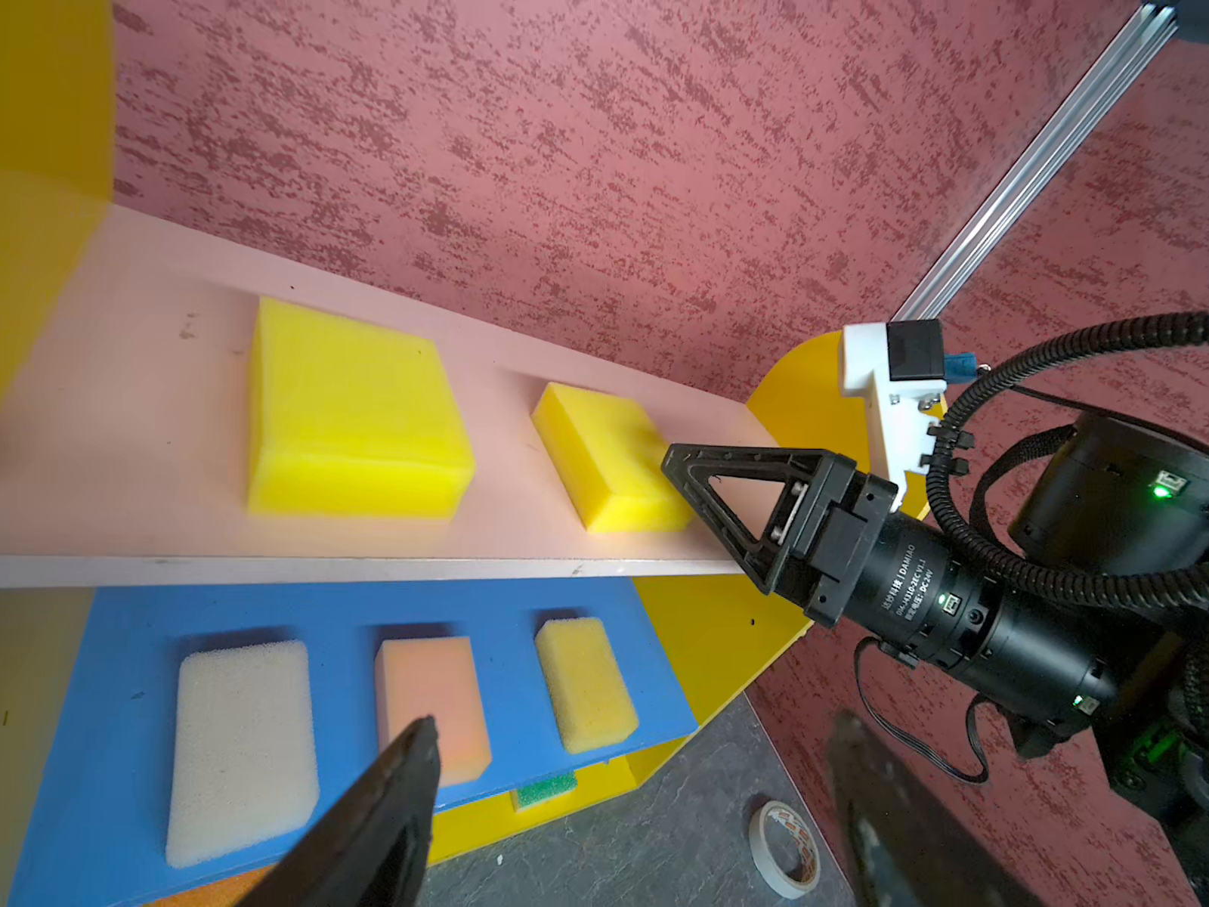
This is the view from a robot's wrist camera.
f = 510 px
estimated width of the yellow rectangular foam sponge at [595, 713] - 7 cm
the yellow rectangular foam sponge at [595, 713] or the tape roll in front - the yellow rectangular foam sponge
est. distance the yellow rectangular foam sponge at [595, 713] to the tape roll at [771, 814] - 37 cm
